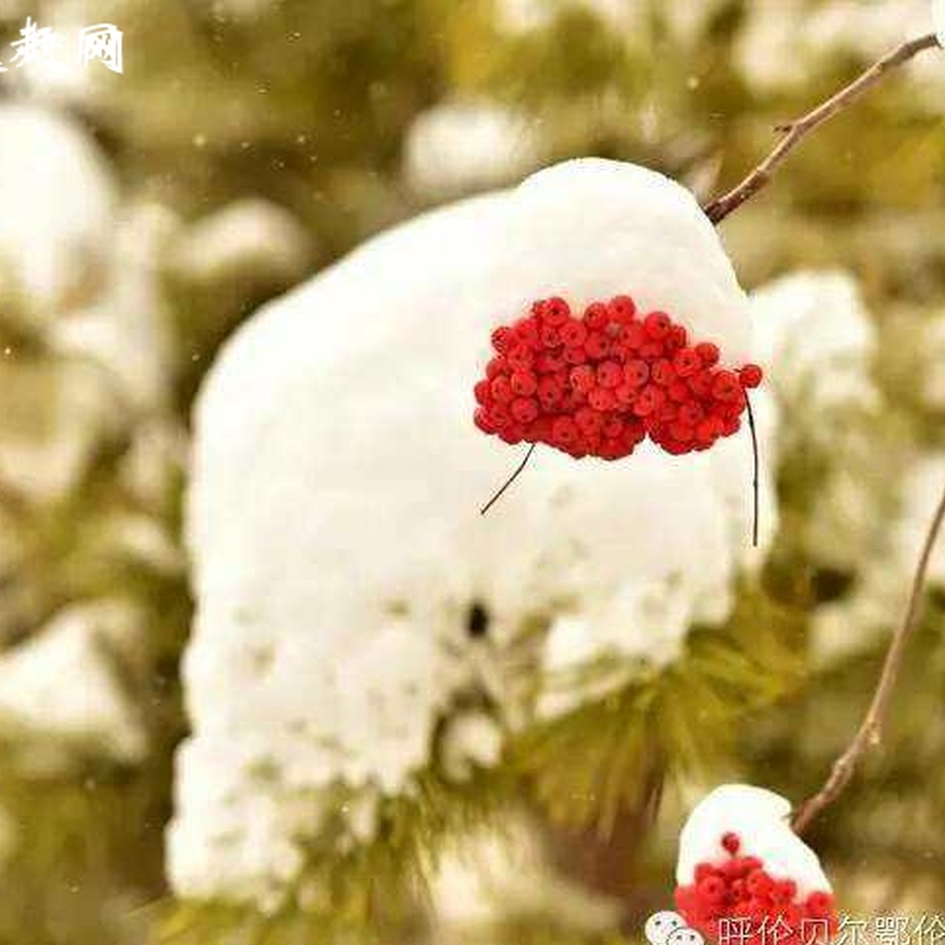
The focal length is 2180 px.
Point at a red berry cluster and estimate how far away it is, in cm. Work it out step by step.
Pixel: (608, 383)
Edges: (485, 373), (757, 385)
Size in the image = sqrt((757 - 485)^2 + (385 - 373)^2) = 272 px
True size ≈ 8.7 cm
Depth = focal length * true size / size in the image = 2180 * 8.7 / 272 = 69.7 cm
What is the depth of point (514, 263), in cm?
71.7
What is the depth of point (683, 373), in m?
0.69
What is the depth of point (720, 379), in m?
0.70
